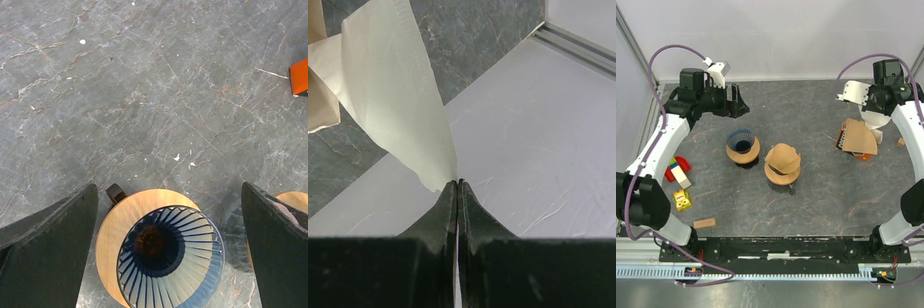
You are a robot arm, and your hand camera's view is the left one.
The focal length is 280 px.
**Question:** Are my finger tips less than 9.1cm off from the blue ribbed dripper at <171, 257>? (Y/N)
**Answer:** N

